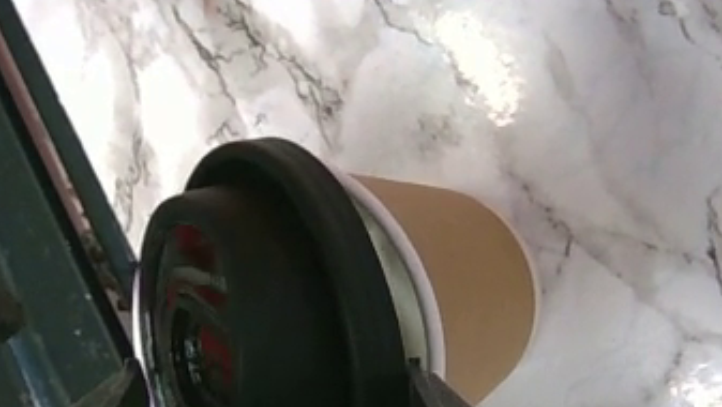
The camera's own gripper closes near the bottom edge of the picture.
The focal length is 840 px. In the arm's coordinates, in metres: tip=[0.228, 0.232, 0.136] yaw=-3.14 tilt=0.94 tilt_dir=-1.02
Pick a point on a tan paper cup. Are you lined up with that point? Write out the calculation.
Tan paper cup: at (459, 270)
Where the gripper would land if it went straight down: (278, 391)
Gap right in the picture ≈ 0.005 m
Gap up in the picture ≈ 0.016 m
Picture right, in the arm's axes = (cos(yaw), sin(yaw)) = (cos(-3.14), sin(-3.14)) = (-1.000, -0.002)
Picture up, in the arm's axes = (-sin(yaw), cos(yaw)) = (0.002, -1.000)
Move = gap right × picture right + gap up × picture up = 0.005 × (-1.000, -0.002) + 0.016 × (0.002, -1.000) = (-0.005, -0.016) m
New position = tip + move = (0.228, 0.232) + (-0.005, -0.016) = (0.223, 0.216) m
Distance to move = √((-0.005)² + (-0.016)²) = 0.017 m
Lined up (within 0.02 m)? 0.017 < 0.02, so yes
